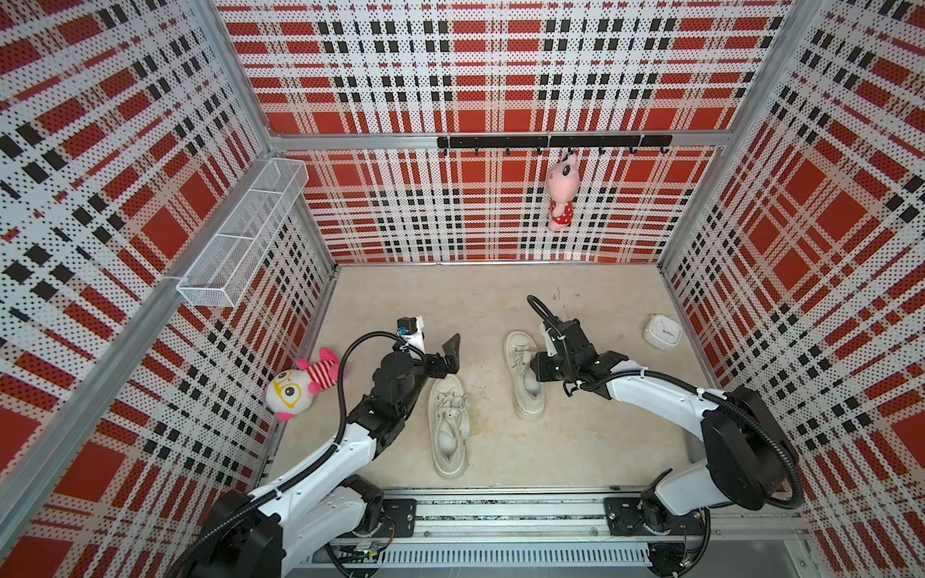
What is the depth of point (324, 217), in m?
1.128
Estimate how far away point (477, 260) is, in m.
1.308
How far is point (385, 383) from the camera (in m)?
0.585
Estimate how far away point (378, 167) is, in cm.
99.6
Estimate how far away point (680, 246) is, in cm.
117.1
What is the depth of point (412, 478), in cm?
81.1
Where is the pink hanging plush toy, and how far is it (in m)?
(562, 182), 0.927 m
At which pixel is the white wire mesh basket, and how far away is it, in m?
(219, 277), 0.696 m
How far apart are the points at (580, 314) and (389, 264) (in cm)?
68.8
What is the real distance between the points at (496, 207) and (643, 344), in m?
0.607
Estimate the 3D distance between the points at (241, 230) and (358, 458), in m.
0.572
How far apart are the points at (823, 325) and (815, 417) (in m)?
0.189
